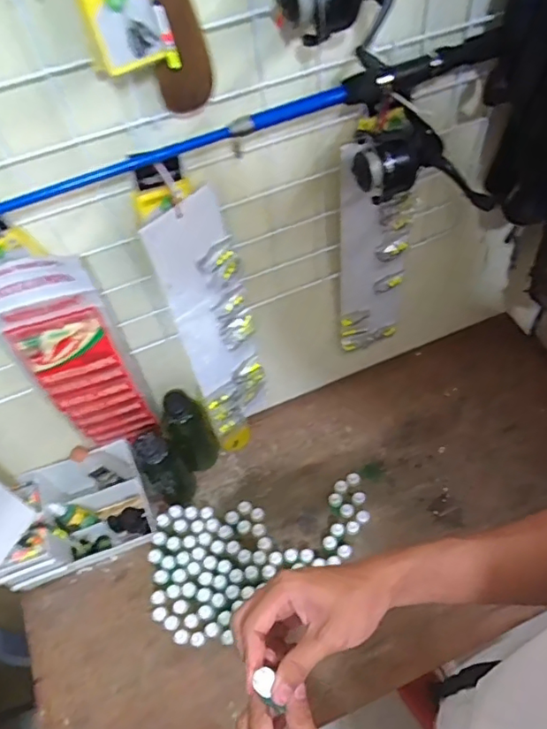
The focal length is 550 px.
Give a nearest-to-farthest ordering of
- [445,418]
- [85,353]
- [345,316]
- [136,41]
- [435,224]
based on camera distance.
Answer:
[136,41] → [85,353] → [435,224] → [345,316] → [445,418]

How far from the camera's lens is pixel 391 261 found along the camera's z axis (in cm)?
76.0

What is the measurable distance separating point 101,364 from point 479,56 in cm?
53.5

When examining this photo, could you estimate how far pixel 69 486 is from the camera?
0.906 meters

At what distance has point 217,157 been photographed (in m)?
0.546

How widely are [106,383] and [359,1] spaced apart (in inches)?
19.52

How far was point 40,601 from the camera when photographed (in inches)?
32.76

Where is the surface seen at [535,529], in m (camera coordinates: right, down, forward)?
(0.232, 0.146, 0.462)

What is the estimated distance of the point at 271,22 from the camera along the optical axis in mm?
492

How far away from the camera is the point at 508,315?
3.353 feet

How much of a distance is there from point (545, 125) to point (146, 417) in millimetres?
635

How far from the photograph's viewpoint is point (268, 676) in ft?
1.328

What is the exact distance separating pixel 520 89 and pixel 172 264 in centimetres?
38.9

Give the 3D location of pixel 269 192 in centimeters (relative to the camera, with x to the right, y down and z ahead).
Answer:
(-0.4, -18.7, 61.5)

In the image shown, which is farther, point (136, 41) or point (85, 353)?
point (85, 353)

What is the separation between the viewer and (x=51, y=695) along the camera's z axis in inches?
30.92

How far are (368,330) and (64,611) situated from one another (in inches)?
25.26

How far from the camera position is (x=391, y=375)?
97.1cm

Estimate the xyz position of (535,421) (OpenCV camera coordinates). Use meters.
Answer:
(0.454, 0.099, 0.917)

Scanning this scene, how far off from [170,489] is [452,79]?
25.87 inches

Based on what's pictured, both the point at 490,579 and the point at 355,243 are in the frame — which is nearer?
the point at 490,579

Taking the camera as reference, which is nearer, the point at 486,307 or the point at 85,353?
the point at 85,353

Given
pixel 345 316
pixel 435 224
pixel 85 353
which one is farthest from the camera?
pixel 345 316
